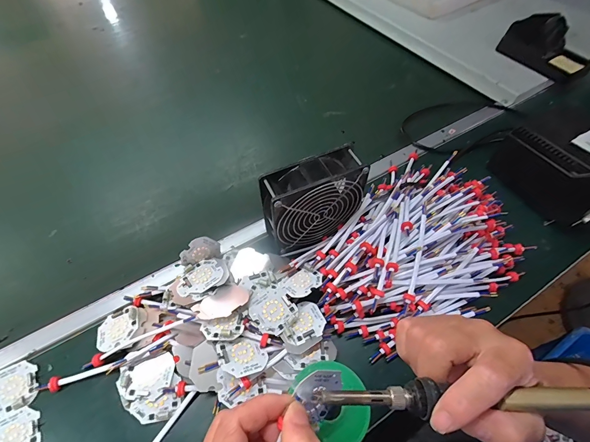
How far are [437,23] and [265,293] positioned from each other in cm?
71.8

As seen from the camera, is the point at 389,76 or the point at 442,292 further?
the point at 389,76

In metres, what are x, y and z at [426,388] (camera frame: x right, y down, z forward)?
(0.080, 0.103, 0.195)

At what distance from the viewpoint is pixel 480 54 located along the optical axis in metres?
0.695

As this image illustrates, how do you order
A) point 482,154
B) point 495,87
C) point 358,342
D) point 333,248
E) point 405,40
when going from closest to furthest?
point 358,342 < point 333,248 < point 482,154 < point 495,87 < point 405,40

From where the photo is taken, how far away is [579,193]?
0.416 metres

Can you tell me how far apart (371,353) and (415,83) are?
56.8 cm

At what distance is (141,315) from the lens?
36.4 cm

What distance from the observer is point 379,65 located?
2.399 ft

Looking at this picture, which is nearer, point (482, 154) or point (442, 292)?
point (442, 292)

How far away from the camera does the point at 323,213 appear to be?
38.0 centimetres

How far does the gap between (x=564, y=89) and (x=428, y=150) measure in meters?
0.296

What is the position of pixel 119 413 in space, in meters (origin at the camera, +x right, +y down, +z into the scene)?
(-0.173, 0.190, 0.313)

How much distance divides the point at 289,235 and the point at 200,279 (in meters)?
0.117

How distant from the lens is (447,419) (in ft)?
0.587

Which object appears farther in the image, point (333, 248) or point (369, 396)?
point (333, 248)

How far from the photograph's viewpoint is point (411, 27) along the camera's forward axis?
725mm

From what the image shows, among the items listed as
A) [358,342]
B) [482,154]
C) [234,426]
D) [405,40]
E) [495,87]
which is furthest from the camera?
[405,40]

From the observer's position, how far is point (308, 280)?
37.3 centimetres

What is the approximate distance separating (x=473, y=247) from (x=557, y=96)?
0.403 meters

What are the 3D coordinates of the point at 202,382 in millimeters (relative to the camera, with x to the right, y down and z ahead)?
(-93, 161, 316)

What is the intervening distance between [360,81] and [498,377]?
2.468 feet

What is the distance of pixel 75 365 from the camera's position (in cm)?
34.3
